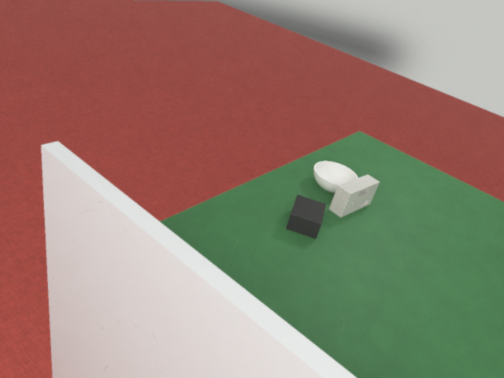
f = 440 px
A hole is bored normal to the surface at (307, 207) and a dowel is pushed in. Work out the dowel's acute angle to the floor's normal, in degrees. 0
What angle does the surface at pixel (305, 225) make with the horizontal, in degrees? 90
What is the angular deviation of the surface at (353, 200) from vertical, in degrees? 0
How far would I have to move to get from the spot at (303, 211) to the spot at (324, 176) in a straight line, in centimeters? 21
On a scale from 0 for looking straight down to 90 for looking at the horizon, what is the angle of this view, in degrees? 58
